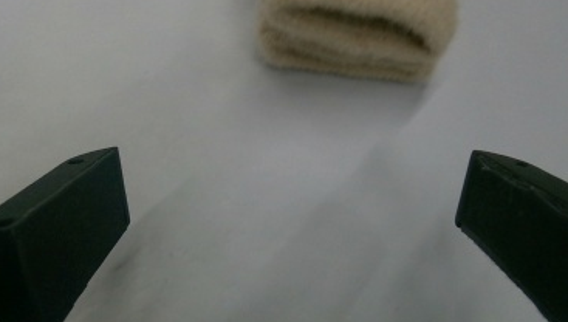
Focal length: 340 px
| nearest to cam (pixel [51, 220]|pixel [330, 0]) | pixel [51, 220] |
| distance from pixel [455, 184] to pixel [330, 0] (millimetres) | 82 |
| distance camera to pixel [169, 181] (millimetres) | 116 |
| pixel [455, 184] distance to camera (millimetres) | 131 |
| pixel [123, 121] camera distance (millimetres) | 124 |
